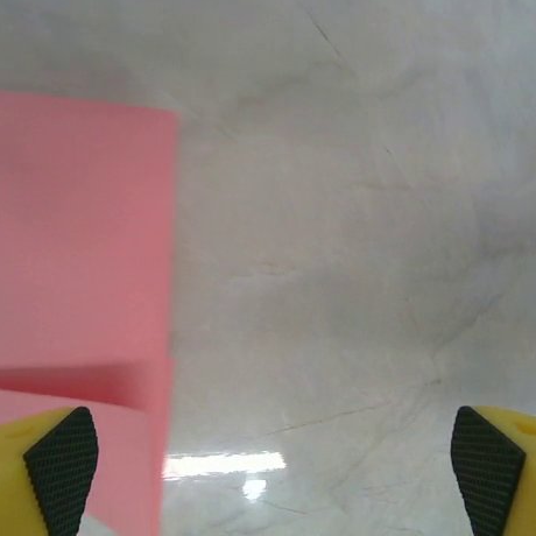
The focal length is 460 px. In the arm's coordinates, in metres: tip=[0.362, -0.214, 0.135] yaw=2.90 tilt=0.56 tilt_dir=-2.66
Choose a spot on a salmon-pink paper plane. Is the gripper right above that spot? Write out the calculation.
Salmon-pink paper plane: at (32, 245)
Spot straight below the gripper: (156, 316)
Offset right in the image ≈ -0.046 m
Offset up in the image ≈ 0.033 m
Image right, in the arm's axes = (cos(yaw), sin(yaw)) = (cos(2.90), sin(2.90)) = (-0.971, 0.239)
Image up, in the arm's axes = (-sin(yaw), cos(yaw)) = (-0.239, -0.971)
Move = offset right * image right + offset up * image up = -0.046 * (-0.971, 0.239) + 0.033 * (-0.239, -0.971) = (0.037, -0.043) m
Goal = tip + move = (0.362, -0.214) + (0.037, -0.043) = (0.399, -0.257) m
Distance to move = sqrt(0.037^2 + (-0.043)^2) = 0.057 m
Lined up (within 0.02 m)? 0.057 >= 0.02, so no
